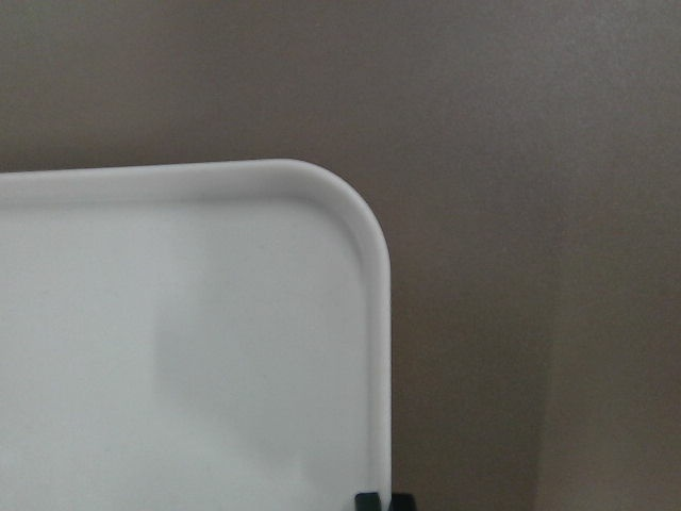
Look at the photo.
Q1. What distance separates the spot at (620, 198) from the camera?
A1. Maybe 7.1in.

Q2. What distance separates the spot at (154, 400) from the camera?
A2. Maybe 7.3in.

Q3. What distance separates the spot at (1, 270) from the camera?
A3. Maybe 7.8in.

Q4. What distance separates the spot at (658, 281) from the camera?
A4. Maybe 6.9in.

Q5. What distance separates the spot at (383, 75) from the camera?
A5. Maybe 7.8in.

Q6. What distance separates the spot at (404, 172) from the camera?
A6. Maybe 7.6in.

